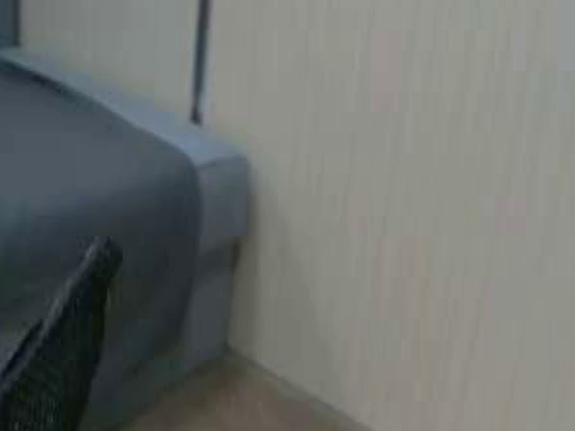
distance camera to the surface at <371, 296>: 97.1 centimetres.
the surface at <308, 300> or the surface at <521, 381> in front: The surface at <521, 381>.
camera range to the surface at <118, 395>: 86.3 centimetres.
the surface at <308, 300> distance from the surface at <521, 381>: 35.0 centimetres.
